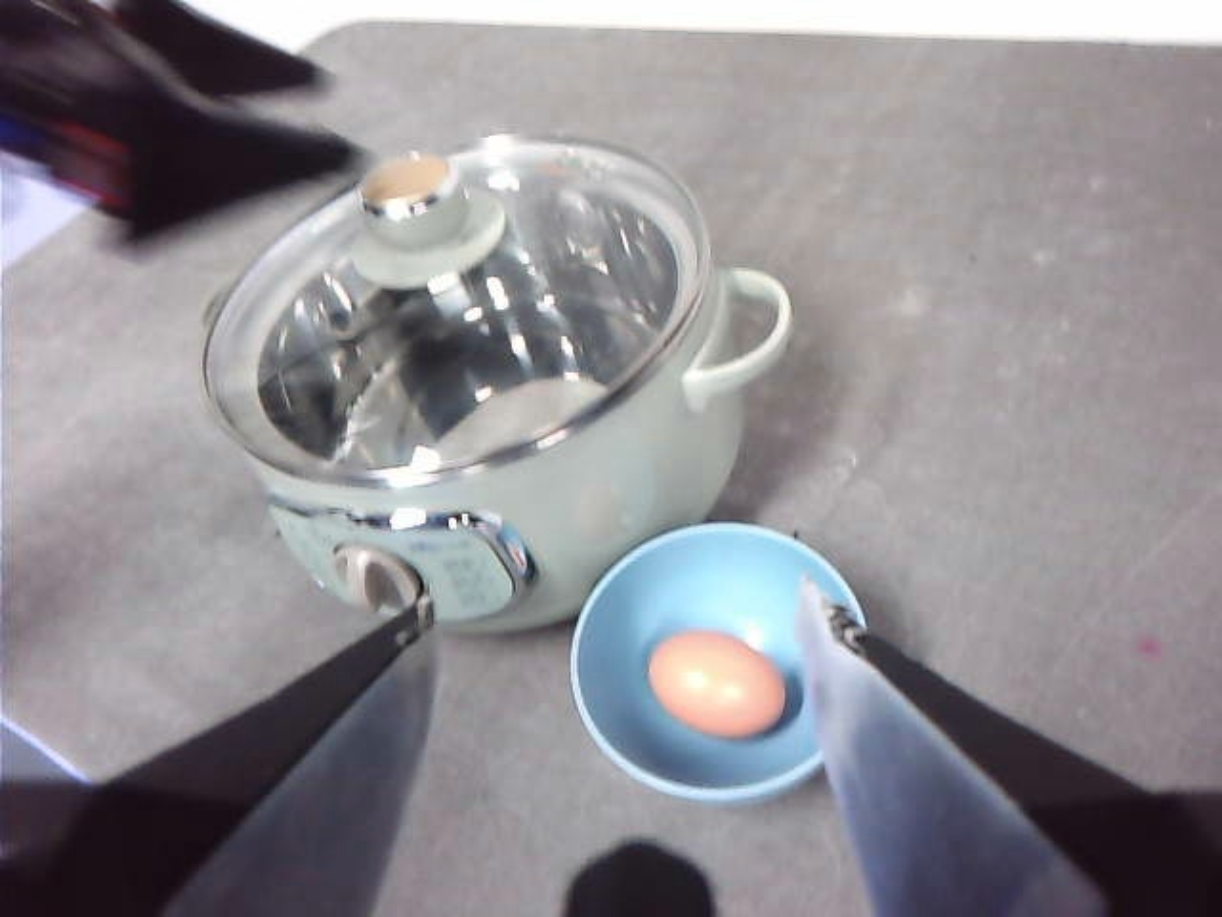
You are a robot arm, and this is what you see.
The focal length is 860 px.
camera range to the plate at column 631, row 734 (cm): 36
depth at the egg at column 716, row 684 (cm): 36
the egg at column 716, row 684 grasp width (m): 0.06
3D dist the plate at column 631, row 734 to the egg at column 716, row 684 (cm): 4
